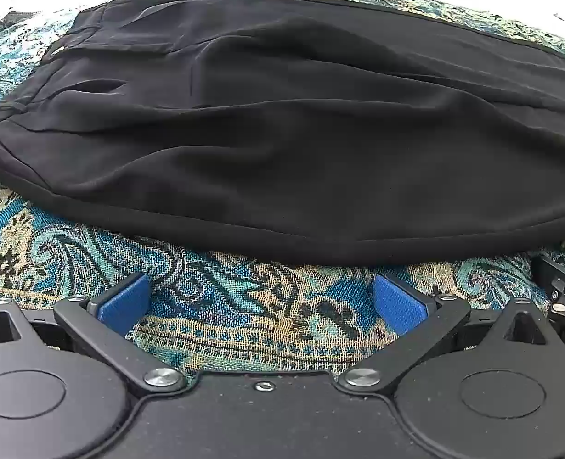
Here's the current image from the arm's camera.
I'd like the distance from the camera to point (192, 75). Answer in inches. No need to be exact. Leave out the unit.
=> 9
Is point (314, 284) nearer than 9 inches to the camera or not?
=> Yep
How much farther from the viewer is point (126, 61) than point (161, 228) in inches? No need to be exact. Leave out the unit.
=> 4
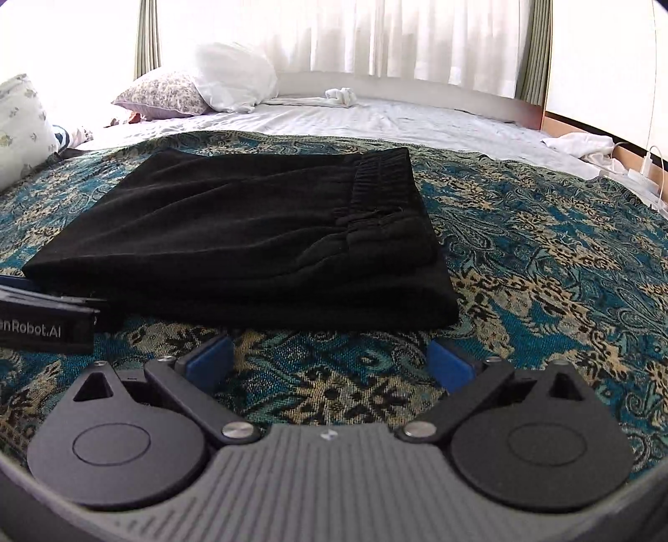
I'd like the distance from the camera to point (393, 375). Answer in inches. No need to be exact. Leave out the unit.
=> 5
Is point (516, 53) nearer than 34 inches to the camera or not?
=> Nope
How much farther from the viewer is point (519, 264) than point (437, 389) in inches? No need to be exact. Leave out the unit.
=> 4
